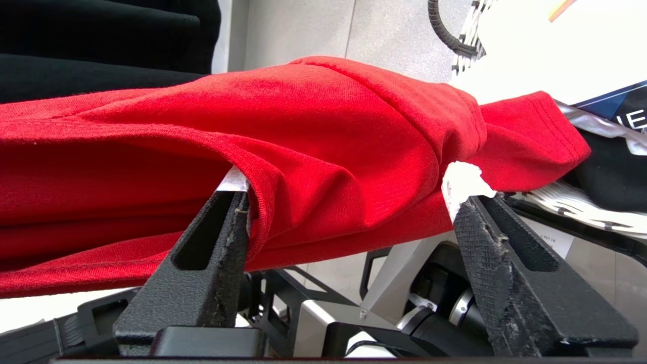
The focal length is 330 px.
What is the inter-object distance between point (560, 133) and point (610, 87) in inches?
2.24

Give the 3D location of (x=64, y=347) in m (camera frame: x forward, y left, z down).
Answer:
(0.348, 0.283, 0.178)

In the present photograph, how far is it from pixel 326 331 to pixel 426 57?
2.321ft

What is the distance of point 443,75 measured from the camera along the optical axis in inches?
31.76

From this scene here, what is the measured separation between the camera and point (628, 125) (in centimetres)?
31.6

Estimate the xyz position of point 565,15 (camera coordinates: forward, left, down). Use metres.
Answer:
(0.335, -0.247, -0.172)

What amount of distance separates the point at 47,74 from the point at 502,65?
55.7cm

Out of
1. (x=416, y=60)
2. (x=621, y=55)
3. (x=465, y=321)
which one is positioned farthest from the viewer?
(x=416, y=60)

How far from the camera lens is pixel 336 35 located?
1.06 meters

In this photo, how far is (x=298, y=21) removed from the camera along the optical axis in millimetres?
1203

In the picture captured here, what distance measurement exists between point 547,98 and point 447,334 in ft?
1.05

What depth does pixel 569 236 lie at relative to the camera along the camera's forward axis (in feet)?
1.46

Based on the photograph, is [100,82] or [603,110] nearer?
[603,110]

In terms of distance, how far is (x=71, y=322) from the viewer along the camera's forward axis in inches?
14.47

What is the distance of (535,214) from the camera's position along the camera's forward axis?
0.48 m

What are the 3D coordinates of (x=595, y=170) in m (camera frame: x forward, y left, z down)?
(0.368, -0.305, -0.013)

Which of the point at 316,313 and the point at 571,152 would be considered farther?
the point at 316,313

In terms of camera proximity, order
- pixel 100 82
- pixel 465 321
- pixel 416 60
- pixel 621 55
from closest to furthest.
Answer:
pixel 621 55
pixel 100 82
pixel 465 321
pixel 416 60

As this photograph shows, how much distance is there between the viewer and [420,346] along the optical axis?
39.9cm

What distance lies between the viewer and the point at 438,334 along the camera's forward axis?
441mm

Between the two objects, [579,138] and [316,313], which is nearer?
[579,138]

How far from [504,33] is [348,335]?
416 mm

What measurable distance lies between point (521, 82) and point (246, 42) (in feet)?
4.45
